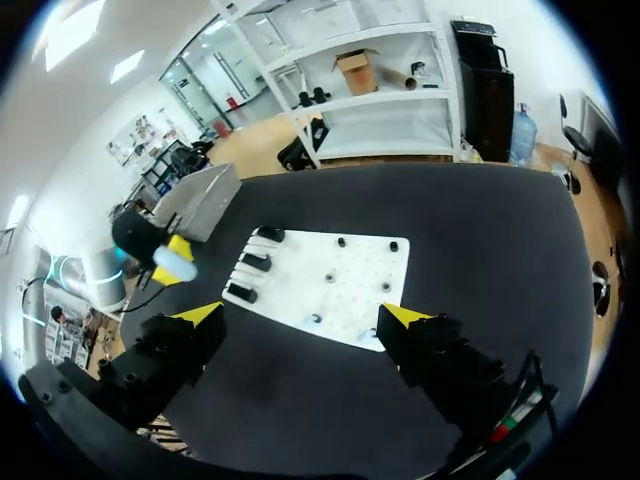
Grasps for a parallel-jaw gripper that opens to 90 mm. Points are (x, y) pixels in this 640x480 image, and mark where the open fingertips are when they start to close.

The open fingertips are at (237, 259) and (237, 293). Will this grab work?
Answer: No

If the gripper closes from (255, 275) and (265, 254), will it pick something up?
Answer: Yes

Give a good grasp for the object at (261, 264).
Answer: [[259, 248], [262, 283]]

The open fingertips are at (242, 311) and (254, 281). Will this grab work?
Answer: Yes

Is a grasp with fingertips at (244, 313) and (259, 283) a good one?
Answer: Yes

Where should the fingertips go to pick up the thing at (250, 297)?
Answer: [[243, 307], [252, 285]]

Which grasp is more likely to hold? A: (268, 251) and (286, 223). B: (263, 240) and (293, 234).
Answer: A

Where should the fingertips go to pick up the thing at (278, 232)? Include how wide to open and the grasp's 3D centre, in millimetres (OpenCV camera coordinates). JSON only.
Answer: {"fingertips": [[269, 246], [277, 227]], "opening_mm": 41, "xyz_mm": [-64, 7, 388]}

